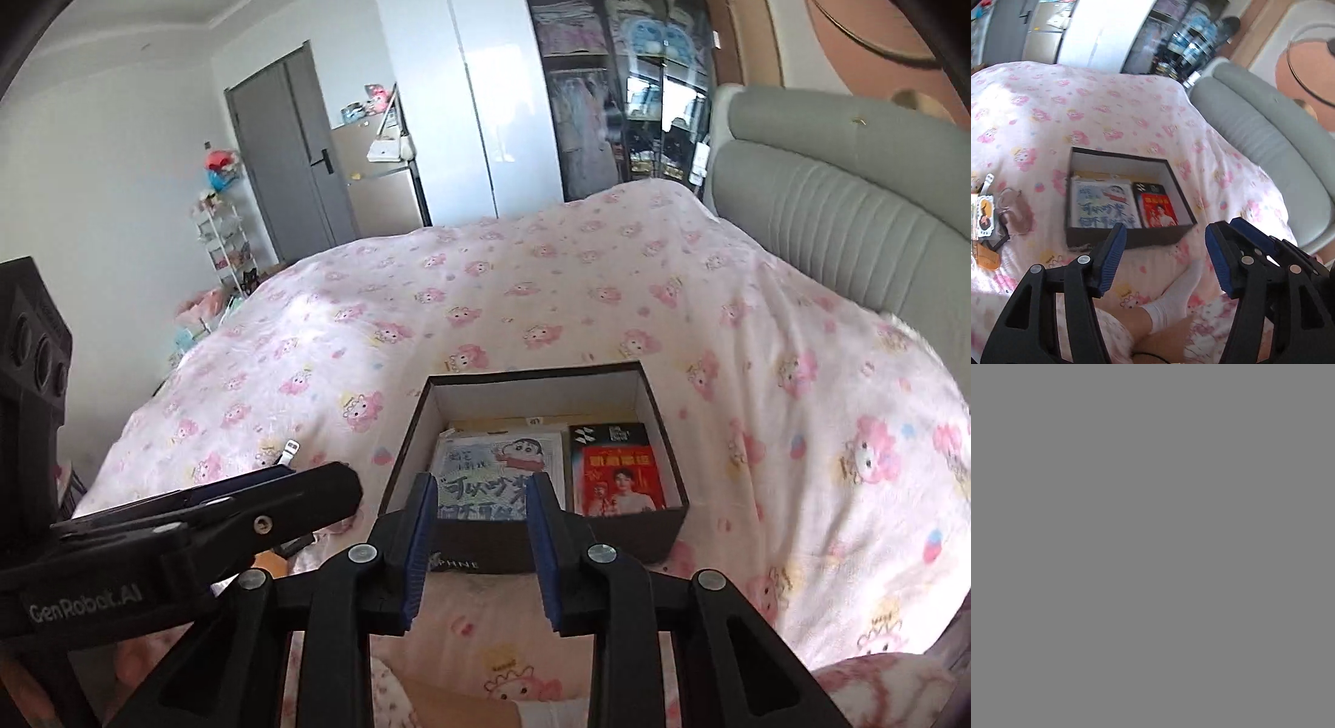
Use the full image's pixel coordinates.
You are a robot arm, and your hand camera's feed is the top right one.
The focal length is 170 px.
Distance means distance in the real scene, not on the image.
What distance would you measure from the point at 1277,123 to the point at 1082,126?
1054 millimetres

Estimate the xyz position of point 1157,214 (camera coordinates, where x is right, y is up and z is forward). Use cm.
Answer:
(1.0, -9.1, 47.7)

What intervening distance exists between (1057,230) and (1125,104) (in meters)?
0.78

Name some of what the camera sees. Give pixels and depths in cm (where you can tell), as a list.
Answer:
- red card [1160,212]: 48.8 cm
- dark open box [1125,241]
- grey padded headboard [1263,146]: 82.7 cm
- black packet [1148,187]: 53.5 cm
- pink patterned bedcover [1109,98]: 87.1 cm
- white sock [1173,302]

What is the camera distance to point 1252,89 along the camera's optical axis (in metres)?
0.94

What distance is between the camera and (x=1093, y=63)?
1.52 meters

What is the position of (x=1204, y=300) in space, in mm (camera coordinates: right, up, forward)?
(131, -314, 363)

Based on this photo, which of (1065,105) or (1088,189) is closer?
(1088,189)

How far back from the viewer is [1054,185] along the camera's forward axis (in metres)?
0.43

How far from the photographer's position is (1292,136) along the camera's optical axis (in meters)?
0.73

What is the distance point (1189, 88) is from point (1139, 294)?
1583 mm

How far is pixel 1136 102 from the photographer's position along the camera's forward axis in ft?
3.12

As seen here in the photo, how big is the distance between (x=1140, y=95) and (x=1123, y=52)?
3.477 feet

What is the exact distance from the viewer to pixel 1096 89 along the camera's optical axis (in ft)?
2.87

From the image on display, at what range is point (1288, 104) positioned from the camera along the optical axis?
74.7cm

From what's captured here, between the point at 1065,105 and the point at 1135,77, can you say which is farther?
the point at 1135,77

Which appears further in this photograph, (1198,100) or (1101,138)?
(1198,100)

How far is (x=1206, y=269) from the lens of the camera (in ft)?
1.39
